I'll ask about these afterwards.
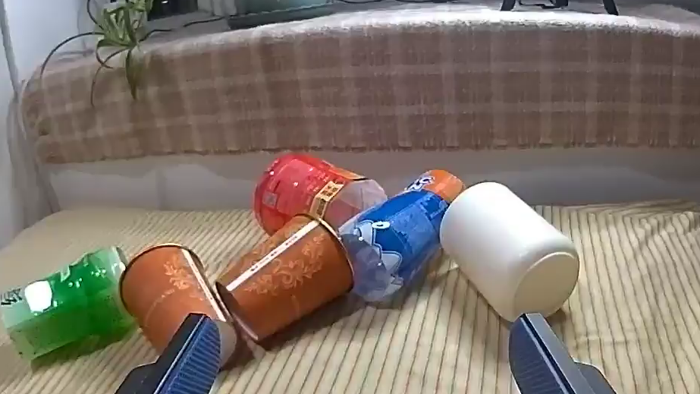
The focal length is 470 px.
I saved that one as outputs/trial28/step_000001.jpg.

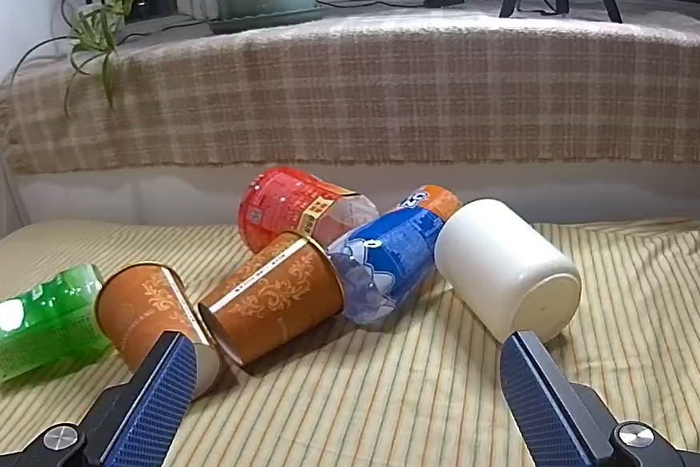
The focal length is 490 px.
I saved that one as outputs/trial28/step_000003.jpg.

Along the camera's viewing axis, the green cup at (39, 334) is 29.3 cm out.
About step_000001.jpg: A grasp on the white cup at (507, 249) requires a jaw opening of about 6.9 cm.
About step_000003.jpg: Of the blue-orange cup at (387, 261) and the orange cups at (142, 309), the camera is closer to the orange cups.
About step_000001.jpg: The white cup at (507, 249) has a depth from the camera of 29.5 cm.
